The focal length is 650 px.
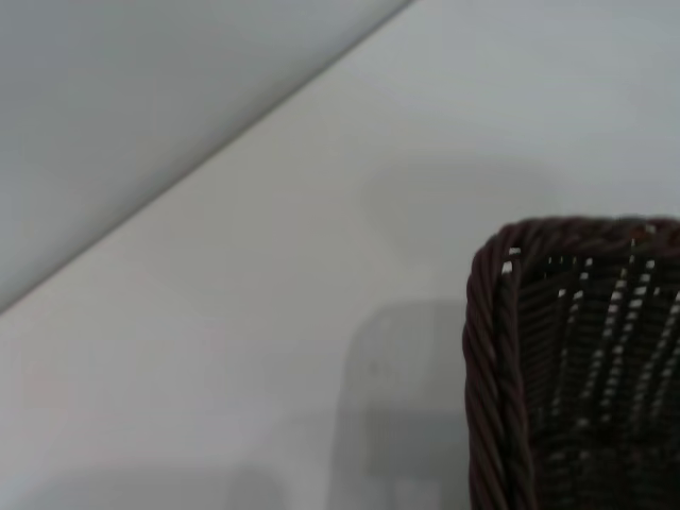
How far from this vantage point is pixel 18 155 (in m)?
0.276

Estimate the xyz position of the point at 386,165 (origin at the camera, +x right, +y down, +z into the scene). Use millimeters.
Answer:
(30, -52, 361)

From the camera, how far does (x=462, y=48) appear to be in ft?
1.353

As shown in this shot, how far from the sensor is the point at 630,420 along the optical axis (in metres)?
0.270

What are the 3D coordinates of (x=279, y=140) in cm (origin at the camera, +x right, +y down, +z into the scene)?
(-3.0, -6.7, 37.0)

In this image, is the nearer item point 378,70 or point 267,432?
point 267,432

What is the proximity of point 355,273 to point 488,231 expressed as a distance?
0.245 feet

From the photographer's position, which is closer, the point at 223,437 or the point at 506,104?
the point at 223,437

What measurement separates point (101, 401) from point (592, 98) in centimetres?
32.0

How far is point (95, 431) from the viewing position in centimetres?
27.9

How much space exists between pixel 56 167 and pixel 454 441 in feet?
0.703

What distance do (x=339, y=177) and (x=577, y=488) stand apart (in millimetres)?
191

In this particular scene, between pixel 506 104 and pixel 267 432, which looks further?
pixel 506 104

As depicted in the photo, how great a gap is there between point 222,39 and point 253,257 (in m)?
0.109

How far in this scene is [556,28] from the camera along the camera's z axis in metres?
0.425

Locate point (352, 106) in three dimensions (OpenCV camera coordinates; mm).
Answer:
(11, -90, 384)

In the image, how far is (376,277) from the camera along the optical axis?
1.056 feet

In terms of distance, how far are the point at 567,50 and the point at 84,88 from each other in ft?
0.965

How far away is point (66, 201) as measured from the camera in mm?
312

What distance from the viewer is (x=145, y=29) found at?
283mm

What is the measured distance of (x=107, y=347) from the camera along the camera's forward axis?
0.984 feet
